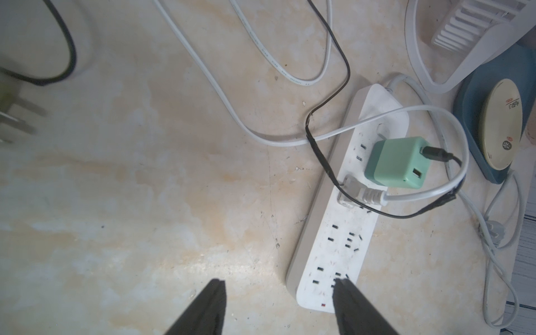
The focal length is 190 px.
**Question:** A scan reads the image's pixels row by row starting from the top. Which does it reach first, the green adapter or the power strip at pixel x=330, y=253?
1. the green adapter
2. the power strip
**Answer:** 1

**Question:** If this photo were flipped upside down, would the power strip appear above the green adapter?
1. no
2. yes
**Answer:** 2

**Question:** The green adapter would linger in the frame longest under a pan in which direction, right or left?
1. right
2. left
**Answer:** 1

